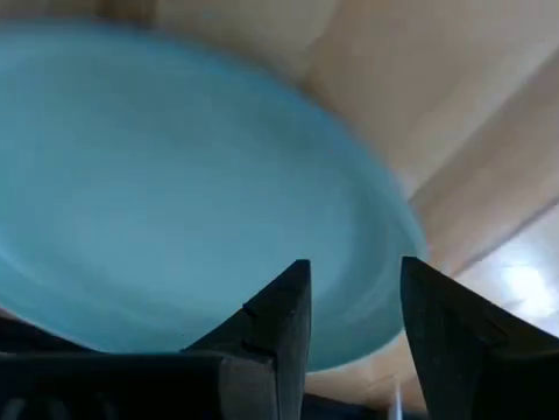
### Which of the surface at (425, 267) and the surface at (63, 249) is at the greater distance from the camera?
surface at (63, 249)

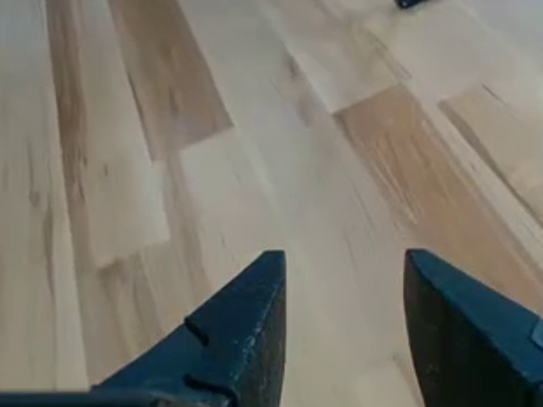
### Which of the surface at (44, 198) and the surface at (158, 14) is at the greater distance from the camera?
surface at (158, 14)

